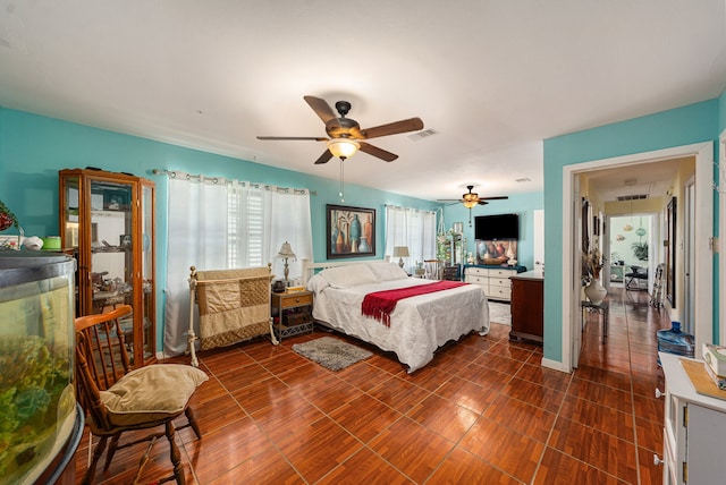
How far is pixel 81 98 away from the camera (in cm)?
220

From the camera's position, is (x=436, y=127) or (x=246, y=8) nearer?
(x=246, y=8)

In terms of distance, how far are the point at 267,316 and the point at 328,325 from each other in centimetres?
91

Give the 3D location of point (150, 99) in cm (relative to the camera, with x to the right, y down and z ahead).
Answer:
(-169, -114, 221)

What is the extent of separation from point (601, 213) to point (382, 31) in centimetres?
711

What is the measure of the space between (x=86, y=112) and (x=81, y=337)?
6.92 feet

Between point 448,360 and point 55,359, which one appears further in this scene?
point 448,360

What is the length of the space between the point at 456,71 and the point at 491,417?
2486 mm

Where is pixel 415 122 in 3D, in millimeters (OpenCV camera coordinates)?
(361, -820, 1908)

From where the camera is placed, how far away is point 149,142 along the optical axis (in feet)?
10.0

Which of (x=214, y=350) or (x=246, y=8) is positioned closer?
(x=246, y=8)

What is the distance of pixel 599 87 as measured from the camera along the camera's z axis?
200 centimetres

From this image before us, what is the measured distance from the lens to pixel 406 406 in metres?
2.25

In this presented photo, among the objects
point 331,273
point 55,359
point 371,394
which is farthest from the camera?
point 331,273

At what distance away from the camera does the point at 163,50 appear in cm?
164

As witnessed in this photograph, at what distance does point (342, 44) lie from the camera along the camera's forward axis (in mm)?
1592

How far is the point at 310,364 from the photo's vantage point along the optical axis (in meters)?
3.02

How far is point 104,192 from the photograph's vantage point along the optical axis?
259 cm

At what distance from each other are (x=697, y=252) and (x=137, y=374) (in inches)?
164

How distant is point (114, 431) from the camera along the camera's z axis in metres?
1.43

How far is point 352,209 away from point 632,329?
472 cm

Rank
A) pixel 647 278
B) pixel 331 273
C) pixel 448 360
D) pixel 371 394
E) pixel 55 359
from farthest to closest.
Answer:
pixel 647 278 > pixel 331 273 > pixel 448 360 > pixel 371 394 > pixel 55 359

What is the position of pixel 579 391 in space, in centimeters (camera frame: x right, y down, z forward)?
(191, 132, 246)
